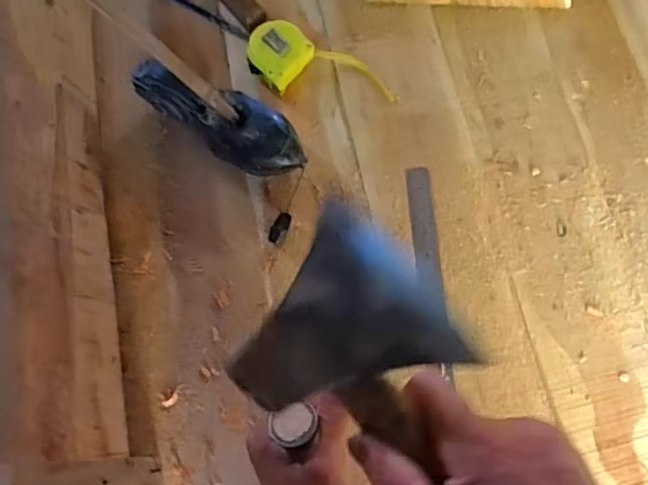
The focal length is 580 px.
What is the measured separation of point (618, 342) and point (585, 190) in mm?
178

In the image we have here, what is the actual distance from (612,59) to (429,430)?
2.112ft

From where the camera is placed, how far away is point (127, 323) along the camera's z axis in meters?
0.618

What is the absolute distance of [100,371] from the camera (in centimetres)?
54.6

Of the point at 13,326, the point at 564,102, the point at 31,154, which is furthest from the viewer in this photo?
the point at 564,102

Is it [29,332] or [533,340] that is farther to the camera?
[533,340]

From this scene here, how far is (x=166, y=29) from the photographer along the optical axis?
71.4 centimetres

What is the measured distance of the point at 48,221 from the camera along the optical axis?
0.538 metres

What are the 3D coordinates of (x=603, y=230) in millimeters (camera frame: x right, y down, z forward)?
(322, -13, 645)

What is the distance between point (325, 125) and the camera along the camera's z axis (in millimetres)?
686

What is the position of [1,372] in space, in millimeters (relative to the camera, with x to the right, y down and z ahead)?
(-241, 98, 445)

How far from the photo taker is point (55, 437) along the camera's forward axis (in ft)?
1.538

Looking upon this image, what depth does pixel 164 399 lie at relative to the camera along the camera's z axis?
59.6 cm

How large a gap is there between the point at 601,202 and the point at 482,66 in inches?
8.57

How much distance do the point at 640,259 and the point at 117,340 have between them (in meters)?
0.573

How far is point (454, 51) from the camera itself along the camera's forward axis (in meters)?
0.707

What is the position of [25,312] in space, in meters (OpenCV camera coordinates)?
(-0.249, 0.059, 0.499)

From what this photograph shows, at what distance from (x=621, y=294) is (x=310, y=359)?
1.664ft

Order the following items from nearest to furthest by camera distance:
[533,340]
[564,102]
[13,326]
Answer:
[13,326] < [533,340] < [564,102]

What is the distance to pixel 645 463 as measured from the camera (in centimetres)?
58.2

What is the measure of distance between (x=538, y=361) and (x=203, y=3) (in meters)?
0.597

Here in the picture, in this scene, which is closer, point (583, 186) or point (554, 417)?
point (554, 417)

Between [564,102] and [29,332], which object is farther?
[564,102]
